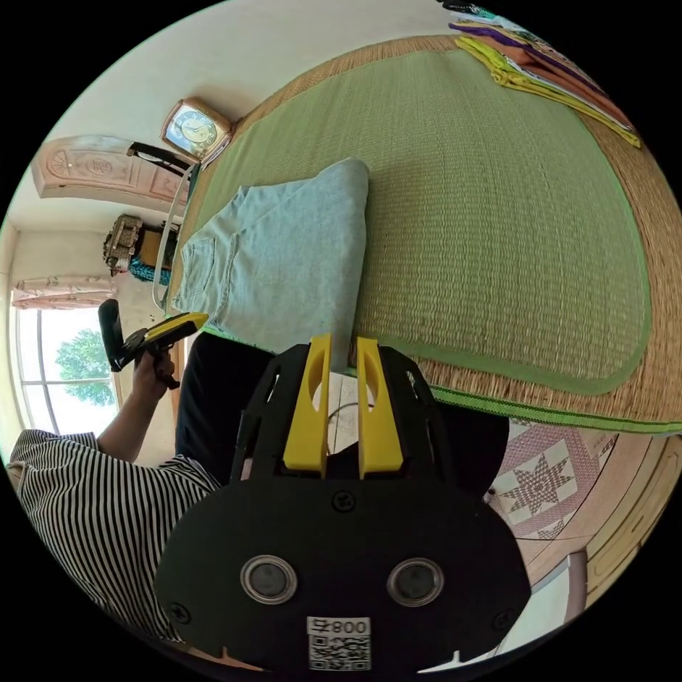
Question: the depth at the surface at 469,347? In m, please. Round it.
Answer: About 0.16 m

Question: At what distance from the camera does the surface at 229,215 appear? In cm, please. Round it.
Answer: About 42 cm

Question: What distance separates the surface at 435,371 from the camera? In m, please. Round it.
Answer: About 0.18 m

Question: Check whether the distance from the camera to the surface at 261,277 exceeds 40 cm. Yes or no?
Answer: No

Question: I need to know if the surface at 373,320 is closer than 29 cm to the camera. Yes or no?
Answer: Yes

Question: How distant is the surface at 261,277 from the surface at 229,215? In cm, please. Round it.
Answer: About 29 cm

